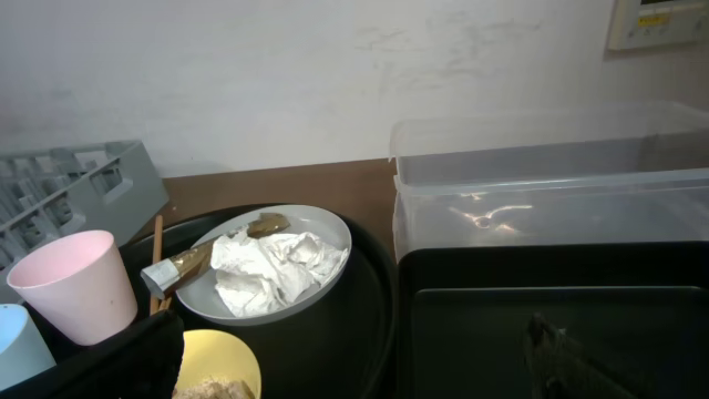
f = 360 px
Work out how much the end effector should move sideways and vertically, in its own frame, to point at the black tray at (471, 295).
right: 10.6 centimeters, then down: 14.0 centimeters
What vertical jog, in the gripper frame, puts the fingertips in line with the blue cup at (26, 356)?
down: 12.3 centimeters
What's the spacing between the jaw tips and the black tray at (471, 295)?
25.4 centimeters
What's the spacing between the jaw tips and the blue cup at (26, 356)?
26.8 centimeters
